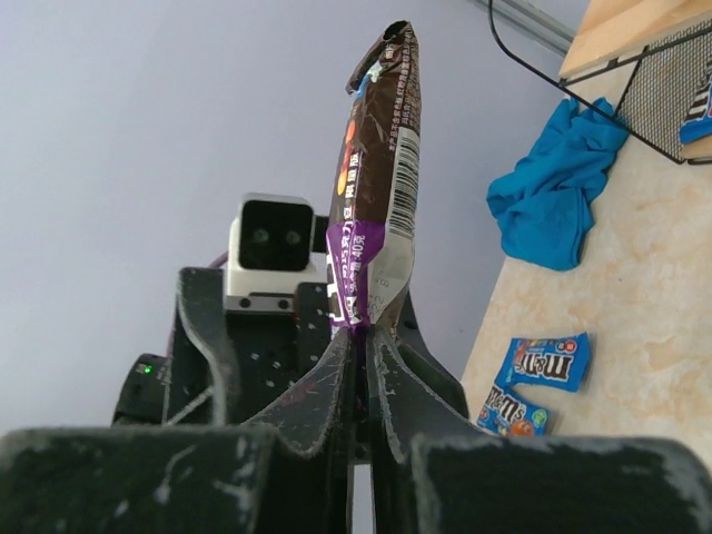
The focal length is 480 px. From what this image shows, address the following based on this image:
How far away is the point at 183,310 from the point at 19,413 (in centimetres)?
58.0

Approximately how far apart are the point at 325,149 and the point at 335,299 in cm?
60.0

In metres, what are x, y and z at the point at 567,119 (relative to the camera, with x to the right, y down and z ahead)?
(0.281, -0.195, 0.622)

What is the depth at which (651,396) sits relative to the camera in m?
0.396

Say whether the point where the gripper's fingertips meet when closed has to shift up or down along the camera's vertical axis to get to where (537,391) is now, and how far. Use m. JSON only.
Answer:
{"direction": "down", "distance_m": 0.120}

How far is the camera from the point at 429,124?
2.451ft

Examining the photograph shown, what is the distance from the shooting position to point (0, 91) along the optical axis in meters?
0.628

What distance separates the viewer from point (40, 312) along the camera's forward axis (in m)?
0.641

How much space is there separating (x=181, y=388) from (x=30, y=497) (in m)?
0.194

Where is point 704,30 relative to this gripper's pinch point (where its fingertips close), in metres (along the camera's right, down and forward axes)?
(0.212, -0.167, 0.135)

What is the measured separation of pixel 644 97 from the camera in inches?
21.75

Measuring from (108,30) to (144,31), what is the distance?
0.145 feet

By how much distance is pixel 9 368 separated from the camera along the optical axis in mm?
635

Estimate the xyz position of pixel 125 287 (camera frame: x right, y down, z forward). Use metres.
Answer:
(-0.311, 0.028, 0.661)

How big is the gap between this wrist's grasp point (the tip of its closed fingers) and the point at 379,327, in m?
0.014

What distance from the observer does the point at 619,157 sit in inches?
21.93

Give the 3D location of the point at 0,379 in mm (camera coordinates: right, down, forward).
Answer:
(-458, 146, 634)

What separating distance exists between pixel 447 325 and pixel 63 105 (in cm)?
62.1

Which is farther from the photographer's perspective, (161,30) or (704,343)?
(161,30)

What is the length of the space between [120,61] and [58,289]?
12.37 inches

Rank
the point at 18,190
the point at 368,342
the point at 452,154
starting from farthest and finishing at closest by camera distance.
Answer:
the point at 452,154
the point at 18,190
the point at 368,342

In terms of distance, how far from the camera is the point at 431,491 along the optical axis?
0.031 metres

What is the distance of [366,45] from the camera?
2.370 feet

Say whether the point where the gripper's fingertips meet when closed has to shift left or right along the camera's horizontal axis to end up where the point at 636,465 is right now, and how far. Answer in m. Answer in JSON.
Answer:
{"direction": "right", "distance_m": 0.016}

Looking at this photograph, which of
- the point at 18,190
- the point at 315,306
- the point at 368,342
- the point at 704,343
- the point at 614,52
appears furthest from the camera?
the point at 18,190

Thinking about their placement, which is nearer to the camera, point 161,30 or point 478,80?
point 161,30
